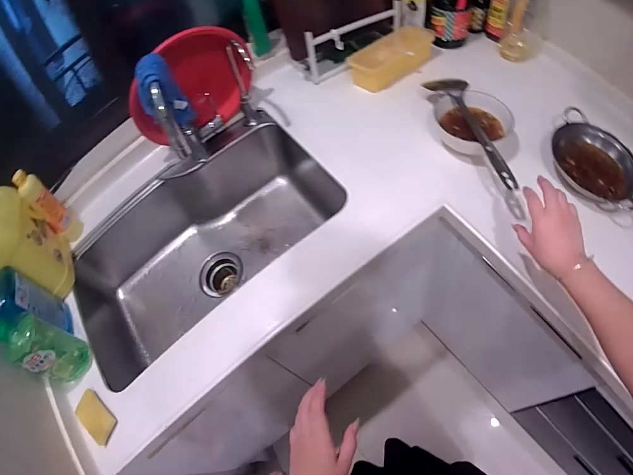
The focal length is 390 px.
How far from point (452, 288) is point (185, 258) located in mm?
682

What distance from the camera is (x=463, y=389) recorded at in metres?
1.250

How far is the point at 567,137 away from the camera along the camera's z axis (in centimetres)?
62.5

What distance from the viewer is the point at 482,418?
3.923 feet

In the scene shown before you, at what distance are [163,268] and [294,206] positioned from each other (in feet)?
1.222

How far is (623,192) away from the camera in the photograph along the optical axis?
0.605 meters

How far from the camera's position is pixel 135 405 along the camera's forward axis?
0.588 meters

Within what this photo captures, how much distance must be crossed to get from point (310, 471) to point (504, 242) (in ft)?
1.585

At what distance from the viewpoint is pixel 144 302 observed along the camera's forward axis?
0.923 meters

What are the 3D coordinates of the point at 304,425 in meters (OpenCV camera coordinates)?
(-0.022, 0.218, 0.424)

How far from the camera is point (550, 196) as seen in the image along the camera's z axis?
1.499ft

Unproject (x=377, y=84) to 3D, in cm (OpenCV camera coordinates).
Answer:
(12.3, -35.6, 84.7)

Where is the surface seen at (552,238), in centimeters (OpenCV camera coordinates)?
(29.8, -0.6, 43.3)

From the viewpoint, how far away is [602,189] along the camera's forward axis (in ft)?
2.016

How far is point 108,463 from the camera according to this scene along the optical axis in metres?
0.531
